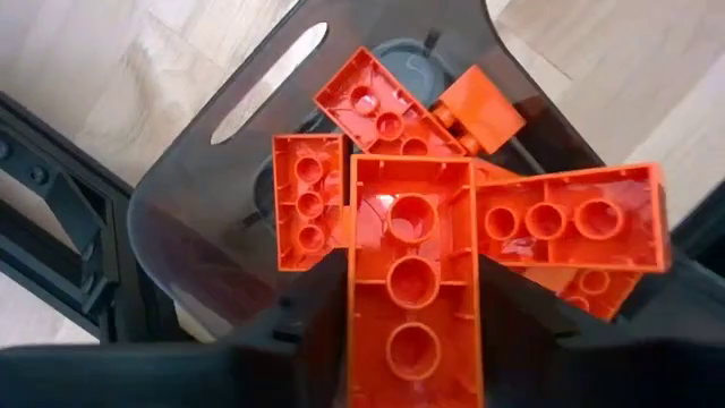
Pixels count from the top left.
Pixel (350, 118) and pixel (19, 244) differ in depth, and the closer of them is pixel (350, 118).
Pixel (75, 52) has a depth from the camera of 19.4 cm.
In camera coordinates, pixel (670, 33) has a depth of 17.1 cm.
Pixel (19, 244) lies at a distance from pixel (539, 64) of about 29.0 cm.
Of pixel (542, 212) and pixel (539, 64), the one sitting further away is pixel (539, 64).
